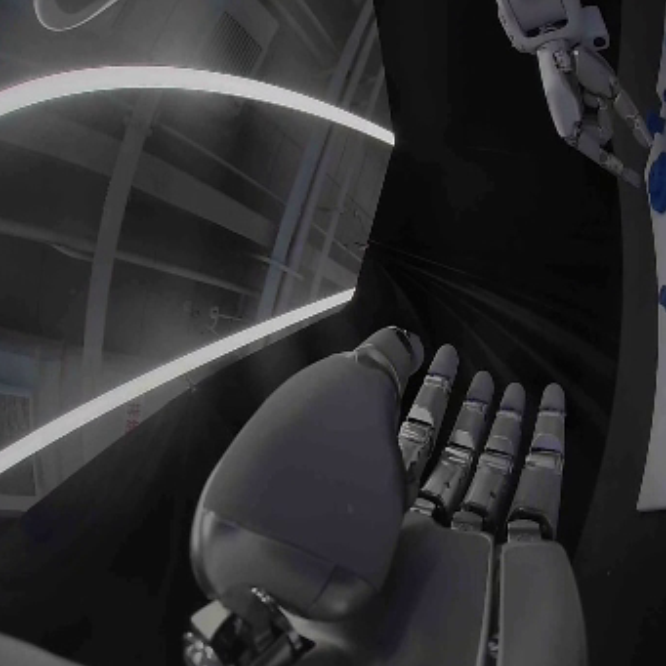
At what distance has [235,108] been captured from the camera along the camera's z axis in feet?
6.068

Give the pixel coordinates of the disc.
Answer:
(663,182)

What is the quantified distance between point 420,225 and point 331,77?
1.999m

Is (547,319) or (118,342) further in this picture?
(118,342)

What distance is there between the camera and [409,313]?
1.080m

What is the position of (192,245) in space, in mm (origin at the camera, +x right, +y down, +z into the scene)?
(-1123, -565, 1950)

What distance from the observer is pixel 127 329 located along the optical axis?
1813 mm

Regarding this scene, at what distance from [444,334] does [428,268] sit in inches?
14.85

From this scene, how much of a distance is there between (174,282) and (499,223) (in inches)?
89.38

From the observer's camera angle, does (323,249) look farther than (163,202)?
Yes

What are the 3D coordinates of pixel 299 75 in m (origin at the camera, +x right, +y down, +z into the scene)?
(-0.336, -1.895, 2.046)

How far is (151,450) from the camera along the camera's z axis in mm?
619

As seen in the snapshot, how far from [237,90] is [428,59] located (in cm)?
92.3

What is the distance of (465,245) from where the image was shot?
1.118 metres

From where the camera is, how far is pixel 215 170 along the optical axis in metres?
1.933

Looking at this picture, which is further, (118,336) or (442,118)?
(118,336)

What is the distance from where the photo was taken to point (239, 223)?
7.094 feet

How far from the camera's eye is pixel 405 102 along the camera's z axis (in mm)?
1143
